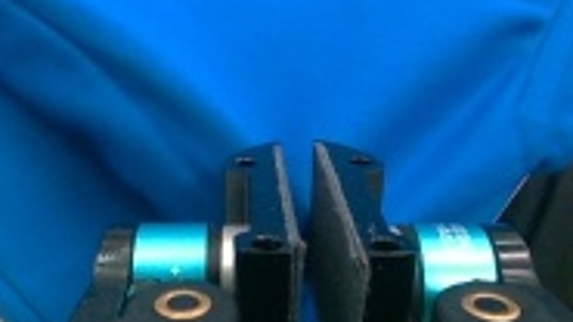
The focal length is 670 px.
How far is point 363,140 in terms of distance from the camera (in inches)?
6.15

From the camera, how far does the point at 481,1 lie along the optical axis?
177 millimetres

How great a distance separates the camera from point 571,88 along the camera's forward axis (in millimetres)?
174

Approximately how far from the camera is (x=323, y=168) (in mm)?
107

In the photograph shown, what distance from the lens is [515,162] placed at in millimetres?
165

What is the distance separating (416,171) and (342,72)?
3.0cm

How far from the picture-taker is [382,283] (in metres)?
0.081

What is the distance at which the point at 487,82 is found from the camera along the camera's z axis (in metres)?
0.172

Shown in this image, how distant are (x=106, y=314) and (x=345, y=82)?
98 mm

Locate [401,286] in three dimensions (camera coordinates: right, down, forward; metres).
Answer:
(0.014, 0.015, 0.082)

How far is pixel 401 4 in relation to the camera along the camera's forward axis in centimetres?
17.3

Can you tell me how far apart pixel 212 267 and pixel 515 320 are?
0.123 feet

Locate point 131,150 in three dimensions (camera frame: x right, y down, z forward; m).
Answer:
(-0.031, -0.002, 0.134)

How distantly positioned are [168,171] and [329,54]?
0.171ft

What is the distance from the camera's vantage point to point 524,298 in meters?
0.076

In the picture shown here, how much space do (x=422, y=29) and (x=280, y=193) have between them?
0.090 m

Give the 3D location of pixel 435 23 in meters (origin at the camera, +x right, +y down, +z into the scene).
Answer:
(0.037, -0.034, 0.173)
